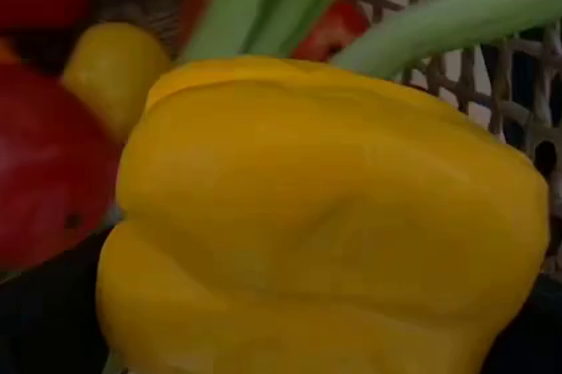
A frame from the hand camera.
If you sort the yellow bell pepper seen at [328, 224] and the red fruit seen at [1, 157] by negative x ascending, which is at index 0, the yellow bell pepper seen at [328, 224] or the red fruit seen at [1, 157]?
The yellow bell pepper
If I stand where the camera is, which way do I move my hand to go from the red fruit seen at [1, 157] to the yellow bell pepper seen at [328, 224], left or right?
Right
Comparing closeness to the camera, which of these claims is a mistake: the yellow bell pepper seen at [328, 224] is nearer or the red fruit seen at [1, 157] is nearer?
The red fruit is nearer
